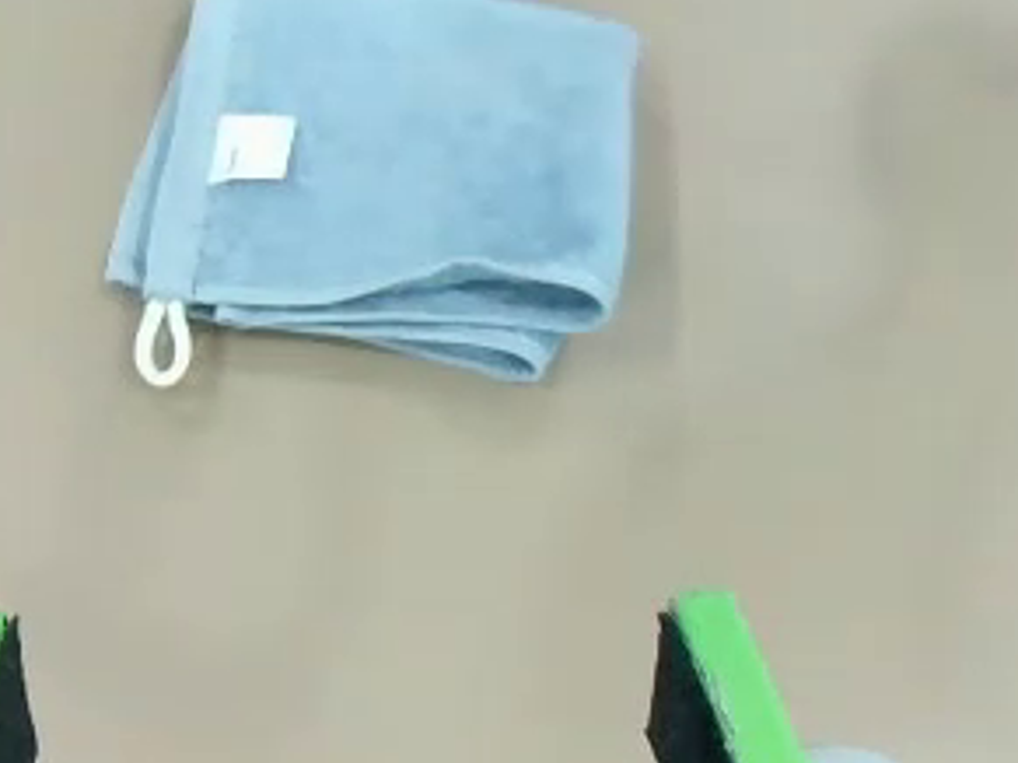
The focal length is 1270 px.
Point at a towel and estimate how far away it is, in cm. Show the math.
Pixel: (386, 162)
Edge pixels: (134, 172), (627, 189)
Size in pixels = √((627 − 134)² + (189 − 172)²) = 493 px
Physical size ≈ 19.7 cm
Depth = focal length × physical size ÷ size in pixels = 1270 × 19.7 ÷ 493 = 50.7 cm
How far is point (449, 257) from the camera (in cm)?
48.7
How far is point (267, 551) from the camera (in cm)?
44.2
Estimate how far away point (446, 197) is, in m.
0.50
